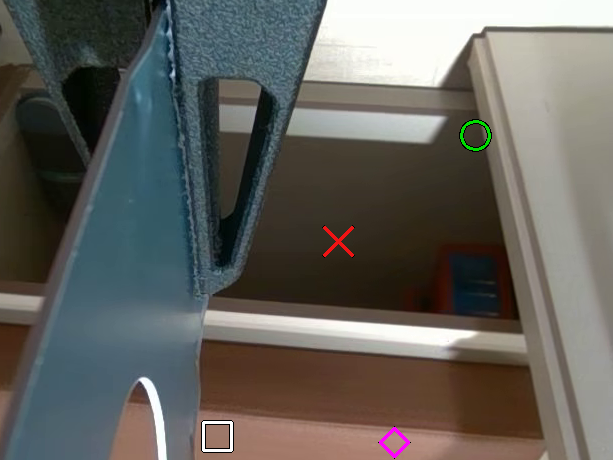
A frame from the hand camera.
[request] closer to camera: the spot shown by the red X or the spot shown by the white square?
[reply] spot shown by the white square
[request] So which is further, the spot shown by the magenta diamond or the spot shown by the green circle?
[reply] spot shown by the green circle
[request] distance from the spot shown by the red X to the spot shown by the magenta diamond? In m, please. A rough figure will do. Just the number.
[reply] 0.50
